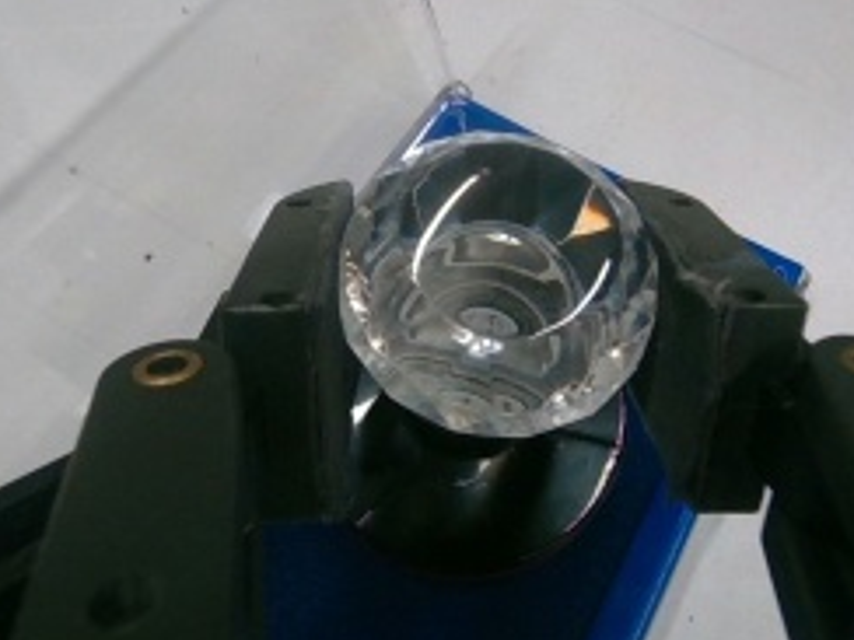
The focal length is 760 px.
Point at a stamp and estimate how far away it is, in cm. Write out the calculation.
Pixel: (498, 285)
Opposite edges: (364, 214), (638, 361)
Span in the image = √((638 - 364)² + (361 - 214)²) = 311 px
Physical span ≈ 3.4 cm
Depth = focal length × physical span / span in the image = 760 × 3.4 / 311 = 8.3 cm
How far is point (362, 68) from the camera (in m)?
0.189
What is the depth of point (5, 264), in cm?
15.9
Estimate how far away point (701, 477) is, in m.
0.083
